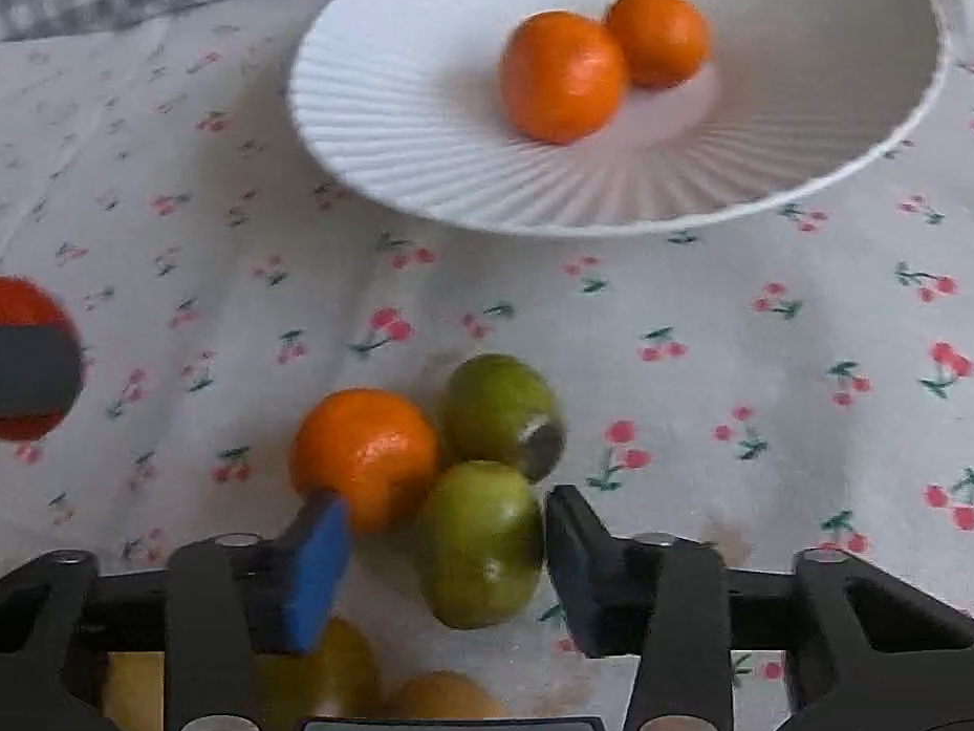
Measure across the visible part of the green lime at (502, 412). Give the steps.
Actual span ≈ 2.9 cm
Edge pixels: (445, 395), (565, 432)
Span in the image = √((565 − 445)² + (432 − 395)²) = 126 px
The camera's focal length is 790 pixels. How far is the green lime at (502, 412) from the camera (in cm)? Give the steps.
Depth = focal length × actual span / span in the image = 790 × 2.9 / 126 = 18.2 cm
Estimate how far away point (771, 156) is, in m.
0.196
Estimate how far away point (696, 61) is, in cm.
23.7
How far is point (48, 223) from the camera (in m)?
0.309
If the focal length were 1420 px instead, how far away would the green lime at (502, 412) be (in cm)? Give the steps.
Depth = focal length × actual span / span in the image = 1420 × 2.9 / 126 = 32.7 cm
